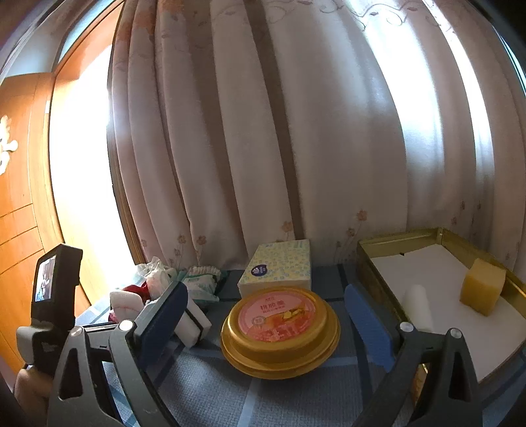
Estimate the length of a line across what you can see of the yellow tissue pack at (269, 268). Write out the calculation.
Physical span ≈ 9.1 cm
Opposite edges: (244, 271), (310, 264)
Apparent span = √((310 - 244)² + (271 - 264)²) = 66 px
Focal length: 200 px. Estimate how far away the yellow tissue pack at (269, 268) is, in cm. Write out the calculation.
Distance from the camera = focal length × physical span / apparent span = 200 × 9.1 / 66 = 27.6 cm
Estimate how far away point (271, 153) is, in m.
0.30
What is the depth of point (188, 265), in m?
0.41
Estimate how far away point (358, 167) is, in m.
0.29
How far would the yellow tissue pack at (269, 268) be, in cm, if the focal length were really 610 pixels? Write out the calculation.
Distance from the camera = focal length × physical span / apparent span = 610 × 9.1 / 66 = 84.1 cm
